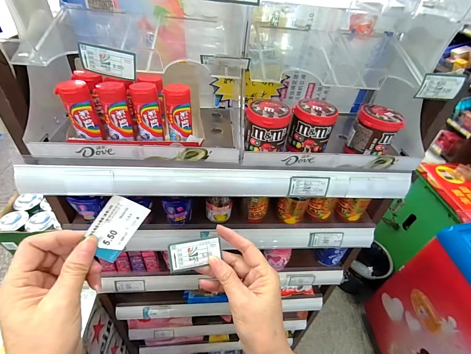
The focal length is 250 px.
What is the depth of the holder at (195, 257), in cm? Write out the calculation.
Opposite edges: (168, 259), (221, 249)
Real size ≈ 6.6 cm
Apparent size = √((221 - 168)² + (259 - 249)²) = 54 px
Depth = focal length · real size / apparent size = 250 · 6.6 / 54 = 30.6 cm
